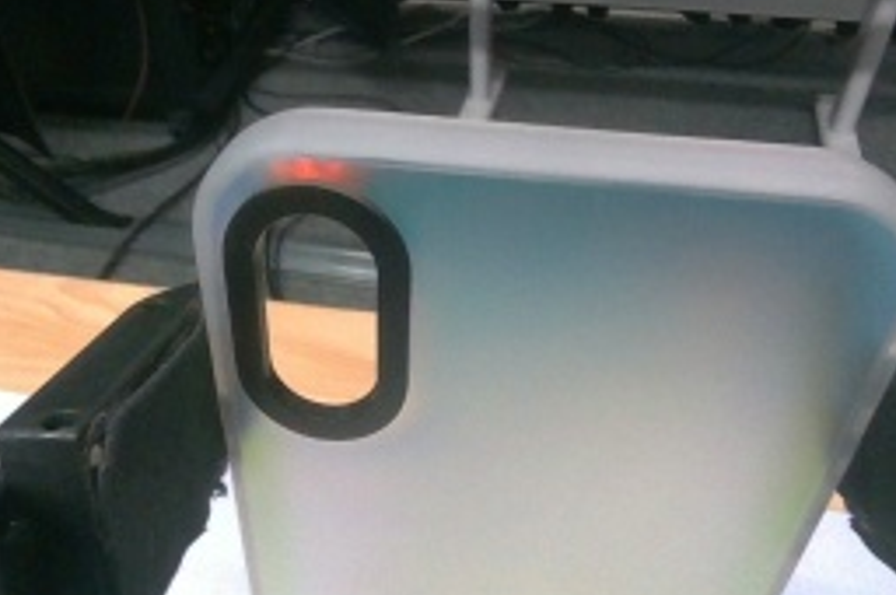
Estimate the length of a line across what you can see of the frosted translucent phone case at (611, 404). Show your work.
Physical size ≈ 6.9 cm
Opposite edges: (222, 404), (876, 404)
Size in the image = 876 - 222 = 654 px
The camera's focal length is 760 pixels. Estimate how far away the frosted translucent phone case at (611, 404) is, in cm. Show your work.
Distance = focal length · physical size / size in the image = 760 · 6.9 / 654 = 8.0 cm
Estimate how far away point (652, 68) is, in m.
1.820
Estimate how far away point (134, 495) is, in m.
0.070
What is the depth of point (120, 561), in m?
0.069
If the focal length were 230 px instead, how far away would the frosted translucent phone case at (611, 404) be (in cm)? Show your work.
Distance = focal length · physical size / size in the image = 230 · 6.9 / 654 = 2.4 cm
